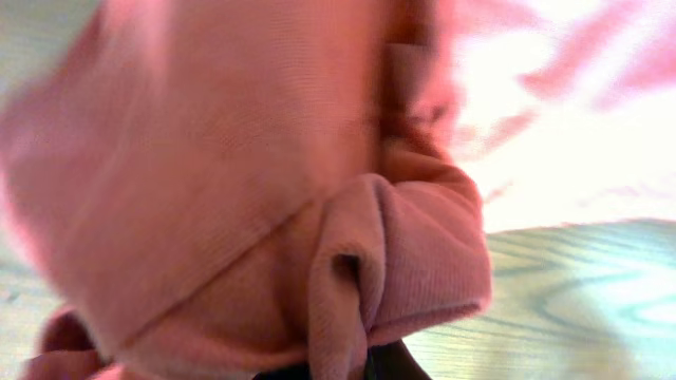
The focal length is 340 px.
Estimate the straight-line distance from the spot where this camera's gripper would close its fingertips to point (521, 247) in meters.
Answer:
0.23

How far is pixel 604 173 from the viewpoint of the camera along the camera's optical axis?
0.24 meters

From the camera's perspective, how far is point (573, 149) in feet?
0.76

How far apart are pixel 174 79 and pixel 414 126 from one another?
134mm

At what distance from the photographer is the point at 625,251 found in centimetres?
28.1

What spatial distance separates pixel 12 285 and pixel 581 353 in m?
0.51

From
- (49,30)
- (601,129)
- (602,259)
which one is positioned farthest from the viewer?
(602,259)

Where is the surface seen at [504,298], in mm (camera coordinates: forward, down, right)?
(297, 94, 143)

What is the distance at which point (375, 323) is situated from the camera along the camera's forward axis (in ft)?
0.25

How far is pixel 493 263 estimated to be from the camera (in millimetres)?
276

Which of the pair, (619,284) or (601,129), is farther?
(619,284)

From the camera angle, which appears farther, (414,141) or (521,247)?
(521,247)

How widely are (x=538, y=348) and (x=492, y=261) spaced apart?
13.6 centimetres

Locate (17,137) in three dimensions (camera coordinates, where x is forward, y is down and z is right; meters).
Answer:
(0.197, -0.031, -0.187)

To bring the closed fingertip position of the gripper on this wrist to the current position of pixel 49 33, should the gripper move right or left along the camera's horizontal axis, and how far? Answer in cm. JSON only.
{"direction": "left", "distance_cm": 15.3}

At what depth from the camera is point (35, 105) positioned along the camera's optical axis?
19.3 centimetres

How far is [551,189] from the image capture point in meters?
0.24

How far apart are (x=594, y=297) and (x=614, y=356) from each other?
0.331 ft

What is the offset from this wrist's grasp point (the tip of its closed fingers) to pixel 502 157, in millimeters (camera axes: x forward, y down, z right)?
(135, -56, 110)

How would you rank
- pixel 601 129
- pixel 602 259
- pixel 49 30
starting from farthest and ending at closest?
pixel 602 259, pixel 601 129, pixel 49 30

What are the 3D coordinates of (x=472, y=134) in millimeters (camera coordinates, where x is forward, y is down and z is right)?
(220, -36, 85)

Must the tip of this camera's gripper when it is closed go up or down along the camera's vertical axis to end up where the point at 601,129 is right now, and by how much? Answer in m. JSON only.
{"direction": "up", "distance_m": 0.074}

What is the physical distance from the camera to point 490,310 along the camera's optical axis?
30.3 cm

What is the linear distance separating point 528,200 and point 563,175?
1.11 inches

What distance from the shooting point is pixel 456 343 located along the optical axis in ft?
1.06

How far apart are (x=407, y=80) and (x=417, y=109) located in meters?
0.02
